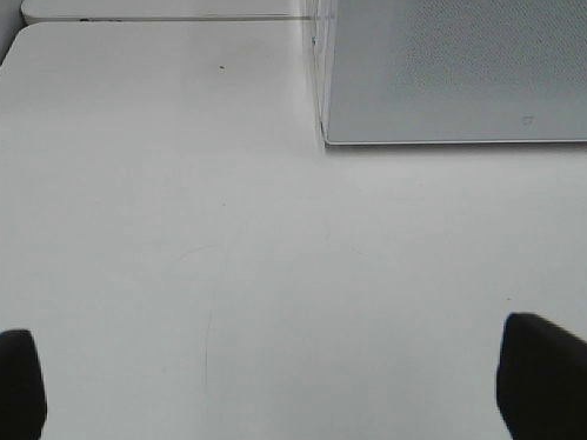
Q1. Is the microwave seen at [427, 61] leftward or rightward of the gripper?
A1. right

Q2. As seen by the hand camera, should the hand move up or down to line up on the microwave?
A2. up

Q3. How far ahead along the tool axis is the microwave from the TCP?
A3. about 38.7 cm

